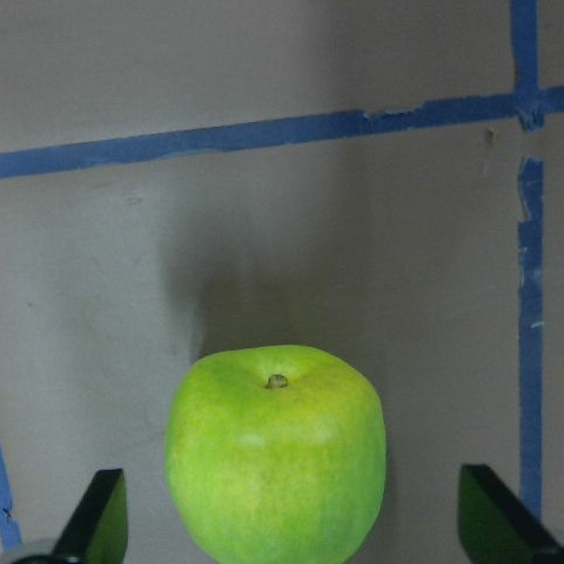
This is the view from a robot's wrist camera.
The forward offset of the apple at <275, 464> from the gripper's fingertips along the approach axis is 1.3 centimeters.
Centering the tool tip on the apple at <275, 464> calls for a sideways translation of 0.3 centimeters to the left.
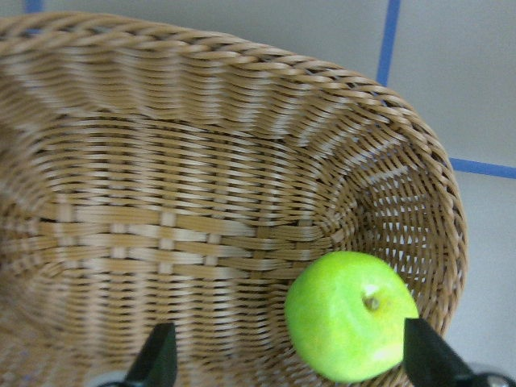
The forward offset of the apple at <357, 294> from the gripper's fingertips along the approach axis is 7.1 centimeters.
Centering the tool tip on the apple at <357, 294> calls for a sideways translation of 4.9 centimeters to the right.
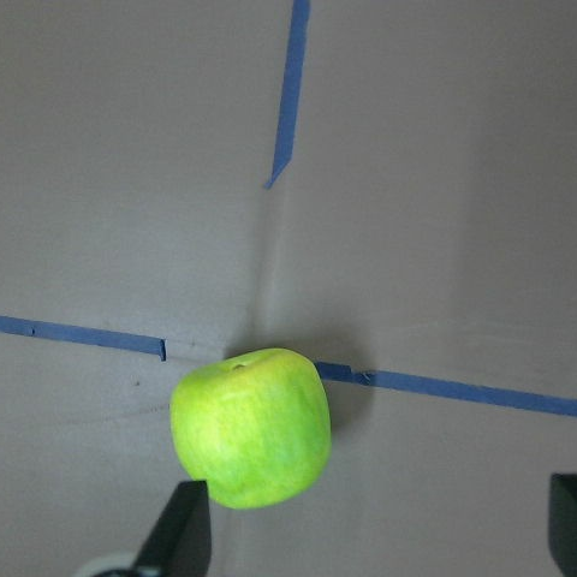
The forward offset of the apple at <250, 414> from the gripper's fingertips along the approach axis is 9.6 centimeters.
Centering the tool tip on the apple at <250, 414> calls for a sideways translation of 5.1 centimeters to the left.
